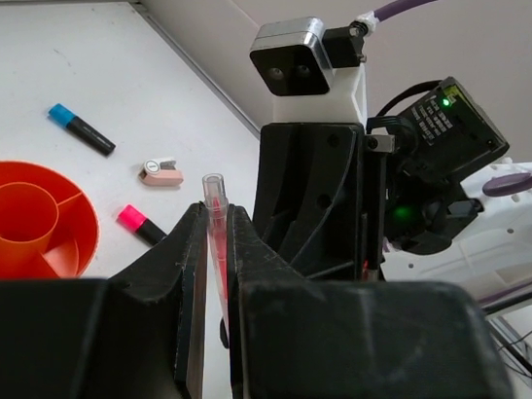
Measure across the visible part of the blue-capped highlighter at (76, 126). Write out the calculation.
True size ≈ 10.8 cm
Edges: (50, 108), (112, 152)
Size in pixels = √((112 − 50)² + (152 − 108)²) = 76 px
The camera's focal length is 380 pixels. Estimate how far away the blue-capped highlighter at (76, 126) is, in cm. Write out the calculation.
Depth = focal length × true size ÷ size in pixels = 380 × 10.8 ÷ 76 = 54.0 cm
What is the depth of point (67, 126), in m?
0.556
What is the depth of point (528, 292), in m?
0.664
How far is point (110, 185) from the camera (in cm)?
54.4
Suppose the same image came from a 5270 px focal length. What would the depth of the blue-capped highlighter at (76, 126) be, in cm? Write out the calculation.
Depth = focal length × true size ÷ size in pixels = 5270 × 10.8 ÷ 76 = 748.9 cm
